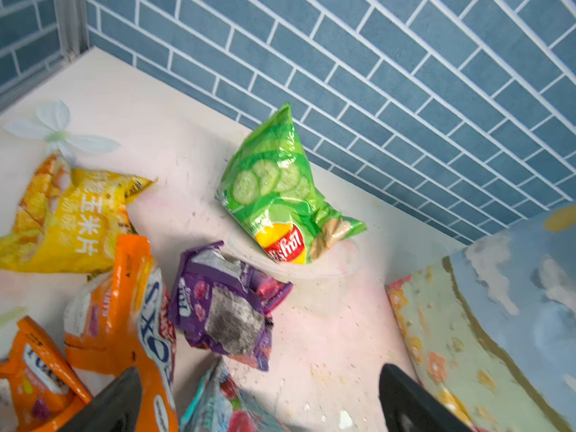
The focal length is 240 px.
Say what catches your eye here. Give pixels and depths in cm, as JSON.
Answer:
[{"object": "orange packet", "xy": [131, 311], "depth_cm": 12.8}]

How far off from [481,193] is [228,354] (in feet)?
2.368

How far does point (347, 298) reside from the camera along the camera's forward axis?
39.1 cm

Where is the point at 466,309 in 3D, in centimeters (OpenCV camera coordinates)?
(22.1, 11.0, 32.4)

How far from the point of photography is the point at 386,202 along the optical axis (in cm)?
68.9

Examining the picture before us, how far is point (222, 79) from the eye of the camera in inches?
17.74

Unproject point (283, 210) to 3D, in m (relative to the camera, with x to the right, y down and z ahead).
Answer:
(-0.007, -0.005, 0.290)

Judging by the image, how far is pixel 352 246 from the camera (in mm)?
472

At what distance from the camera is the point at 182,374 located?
21.5cm

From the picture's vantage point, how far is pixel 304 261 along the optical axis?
0.313 meters

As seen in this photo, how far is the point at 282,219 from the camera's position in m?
0.290

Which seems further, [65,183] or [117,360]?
[65,183]

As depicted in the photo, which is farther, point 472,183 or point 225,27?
point 472,183

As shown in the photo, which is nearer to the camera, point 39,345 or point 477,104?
point 39,345

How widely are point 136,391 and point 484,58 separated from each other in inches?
24.21

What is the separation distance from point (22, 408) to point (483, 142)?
770mm

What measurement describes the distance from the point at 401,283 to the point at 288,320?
0.220 metres

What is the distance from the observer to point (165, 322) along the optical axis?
0.182 metres
